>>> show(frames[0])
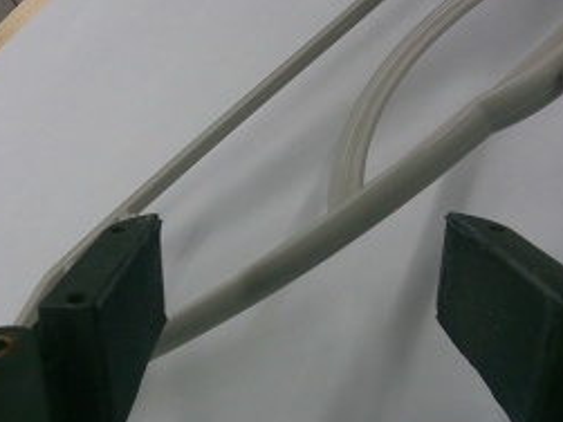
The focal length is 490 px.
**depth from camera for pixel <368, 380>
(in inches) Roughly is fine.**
6

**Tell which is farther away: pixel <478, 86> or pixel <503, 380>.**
pixel <478, 86>

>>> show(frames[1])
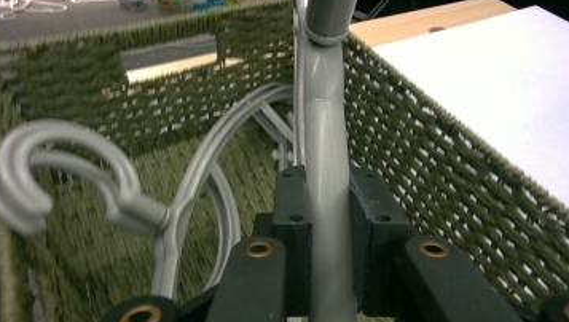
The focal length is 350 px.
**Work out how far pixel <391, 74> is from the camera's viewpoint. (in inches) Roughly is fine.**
10

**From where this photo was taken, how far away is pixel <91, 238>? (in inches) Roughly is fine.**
11

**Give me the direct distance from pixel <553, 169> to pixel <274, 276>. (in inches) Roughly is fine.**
17

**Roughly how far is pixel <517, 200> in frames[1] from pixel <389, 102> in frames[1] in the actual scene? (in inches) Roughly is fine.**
4

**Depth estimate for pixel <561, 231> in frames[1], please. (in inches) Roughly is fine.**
7

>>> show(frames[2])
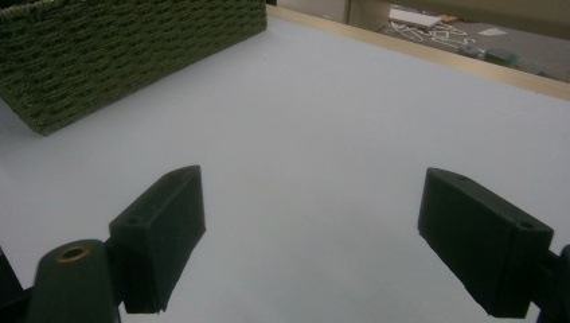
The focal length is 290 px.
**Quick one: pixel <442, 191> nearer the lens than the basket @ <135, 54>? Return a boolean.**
true

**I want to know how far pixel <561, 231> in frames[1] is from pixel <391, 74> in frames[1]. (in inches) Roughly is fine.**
6

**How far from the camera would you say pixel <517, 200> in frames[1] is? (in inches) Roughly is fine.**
8

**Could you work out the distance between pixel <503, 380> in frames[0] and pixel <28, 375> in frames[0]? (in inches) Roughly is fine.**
3

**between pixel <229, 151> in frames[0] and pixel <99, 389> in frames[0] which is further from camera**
pixel <229, 151> in frames[0]

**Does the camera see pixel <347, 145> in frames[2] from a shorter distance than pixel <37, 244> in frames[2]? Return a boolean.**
false

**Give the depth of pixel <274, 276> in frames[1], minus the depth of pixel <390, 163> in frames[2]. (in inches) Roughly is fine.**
-9

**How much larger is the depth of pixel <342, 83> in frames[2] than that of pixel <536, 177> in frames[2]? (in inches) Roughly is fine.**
5

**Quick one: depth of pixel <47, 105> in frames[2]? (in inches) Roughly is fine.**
12

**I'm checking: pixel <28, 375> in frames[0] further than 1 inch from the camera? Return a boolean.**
true

